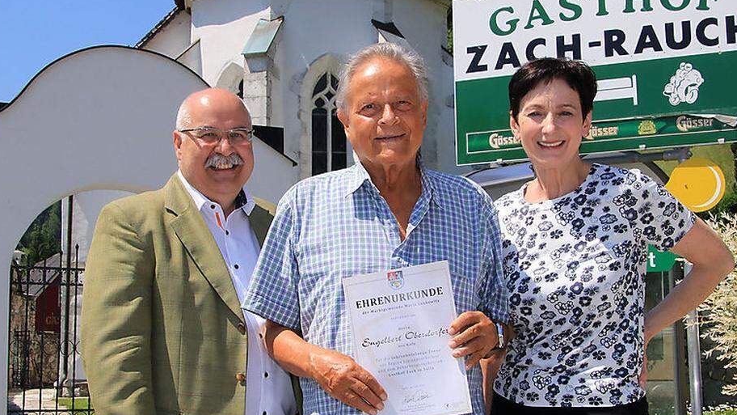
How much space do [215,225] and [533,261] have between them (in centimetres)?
108

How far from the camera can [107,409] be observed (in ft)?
8.03

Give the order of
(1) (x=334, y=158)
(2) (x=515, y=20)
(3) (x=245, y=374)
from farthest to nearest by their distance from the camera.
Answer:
(1) (x=334, y=158) → (2) (x=515, y=20) → (3) (x=245, y=374)

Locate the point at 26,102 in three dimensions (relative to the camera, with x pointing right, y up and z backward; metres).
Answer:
(-3.90, 1.20, -9.64)

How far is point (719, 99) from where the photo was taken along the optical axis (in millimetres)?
6340

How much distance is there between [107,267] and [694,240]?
1817 mm

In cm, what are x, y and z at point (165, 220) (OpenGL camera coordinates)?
(-66, -4, -271)

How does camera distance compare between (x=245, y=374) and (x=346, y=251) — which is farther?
(x=245, y=374)

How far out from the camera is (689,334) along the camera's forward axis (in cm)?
545

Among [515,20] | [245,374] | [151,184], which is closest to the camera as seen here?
[245,374]

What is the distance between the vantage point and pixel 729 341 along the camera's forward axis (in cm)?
573

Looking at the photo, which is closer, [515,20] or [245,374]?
[245,374]

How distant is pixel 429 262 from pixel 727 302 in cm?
432

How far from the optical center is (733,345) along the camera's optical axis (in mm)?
5748

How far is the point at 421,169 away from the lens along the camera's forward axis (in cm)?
239

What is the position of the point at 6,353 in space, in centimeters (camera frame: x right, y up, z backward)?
(-394, -159, -920)

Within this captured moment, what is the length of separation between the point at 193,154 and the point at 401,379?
3.76 feet

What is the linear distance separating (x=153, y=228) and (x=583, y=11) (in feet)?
17.3

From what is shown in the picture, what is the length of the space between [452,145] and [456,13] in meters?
11.7

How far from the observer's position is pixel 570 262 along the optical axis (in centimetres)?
239

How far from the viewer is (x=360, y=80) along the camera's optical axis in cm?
223

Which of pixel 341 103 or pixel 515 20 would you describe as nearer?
pixel 341 103

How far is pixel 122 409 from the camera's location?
243 cm
